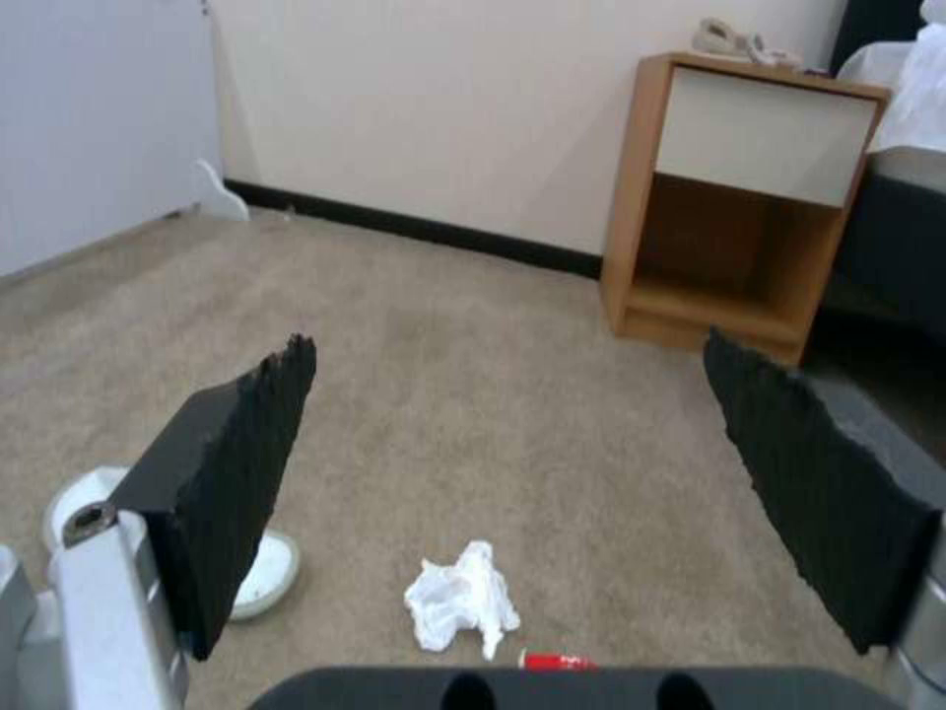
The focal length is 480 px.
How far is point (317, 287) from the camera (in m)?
1.057
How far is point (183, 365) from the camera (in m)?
0.759
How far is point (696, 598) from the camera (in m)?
0.549
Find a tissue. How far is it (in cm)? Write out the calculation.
Pixel: (460, 603)
Opposite edges: (413, 626), (508, 590)
Size in pixels = sqrt((508 - 413)^2 + (626 - 590)^2) = 102 px
Physical size: about 9.9 cm
Depth = focal length * physical size / size in pixels = 480 * 9.9 / 102 = 46.6 cm
